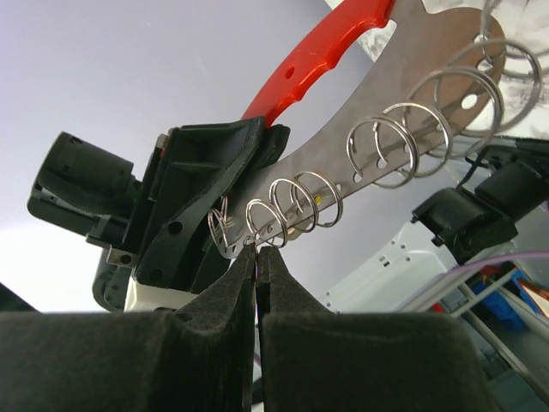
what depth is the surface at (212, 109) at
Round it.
Approx. 66 cm.
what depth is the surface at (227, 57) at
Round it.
Approx. 64 cm.
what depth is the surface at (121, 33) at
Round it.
Approx. 62 cm.
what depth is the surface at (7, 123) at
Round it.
Approx. 66 cm.
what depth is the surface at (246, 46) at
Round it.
Approx. 63 cm.
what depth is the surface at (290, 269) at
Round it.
Approx. 77 cm.
